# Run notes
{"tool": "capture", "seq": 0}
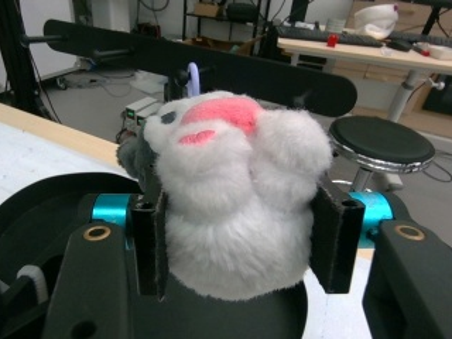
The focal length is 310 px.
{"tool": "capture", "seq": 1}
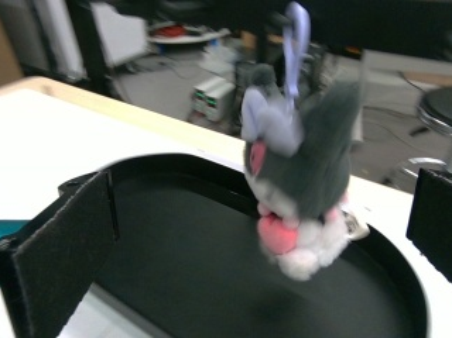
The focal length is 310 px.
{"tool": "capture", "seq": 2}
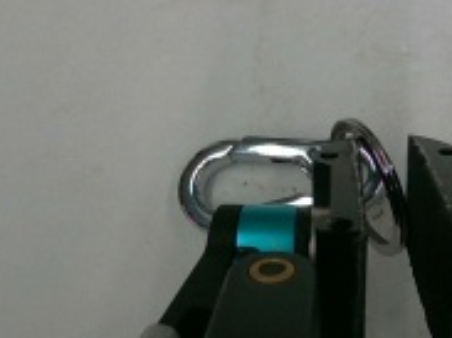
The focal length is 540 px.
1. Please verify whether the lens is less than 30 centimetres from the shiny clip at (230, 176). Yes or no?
yes
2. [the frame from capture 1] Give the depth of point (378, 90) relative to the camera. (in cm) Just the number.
202.7
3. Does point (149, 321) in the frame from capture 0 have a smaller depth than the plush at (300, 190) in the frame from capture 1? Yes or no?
no
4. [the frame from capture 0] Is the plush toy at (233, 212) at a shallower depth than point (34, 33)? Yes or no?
yes
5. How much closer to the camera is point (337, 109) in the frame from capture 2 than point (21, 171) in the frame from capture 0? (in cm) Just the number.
24.1
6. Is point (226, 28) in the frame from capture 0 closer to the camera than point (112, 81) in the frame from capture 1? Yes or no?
no
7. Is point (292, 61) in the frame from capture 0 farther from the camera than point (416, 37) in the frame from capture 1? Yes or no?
yes
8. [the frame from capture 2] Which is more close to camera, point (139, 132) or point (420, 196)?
point (420, 196)
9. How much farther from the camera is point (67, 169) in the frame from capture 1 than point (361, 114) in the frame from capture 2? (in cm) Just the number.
22.9
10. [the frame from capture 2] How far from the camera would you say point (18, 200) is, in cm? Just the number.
14.9
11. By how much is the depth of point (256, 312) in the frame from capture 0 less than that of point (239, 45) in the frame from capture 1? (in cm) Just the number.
255.0
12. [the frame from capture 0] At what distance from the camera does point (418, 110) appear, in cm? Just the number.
208.9
